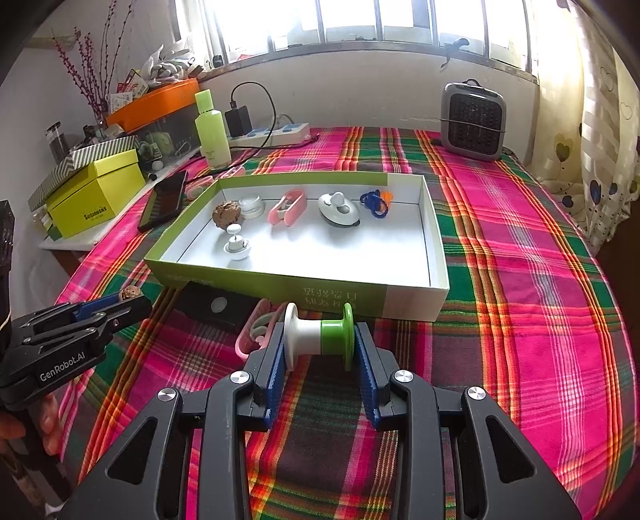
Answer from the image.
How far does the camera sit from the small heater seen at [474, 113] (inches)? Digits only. 10.9
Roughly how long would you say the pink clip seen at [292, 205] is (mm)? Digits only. 44
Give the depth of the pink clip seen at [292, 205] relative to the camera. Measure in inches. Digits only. 9.3
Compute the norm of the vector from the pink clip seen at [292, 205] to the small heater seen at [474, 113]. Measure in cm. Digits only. 33.8
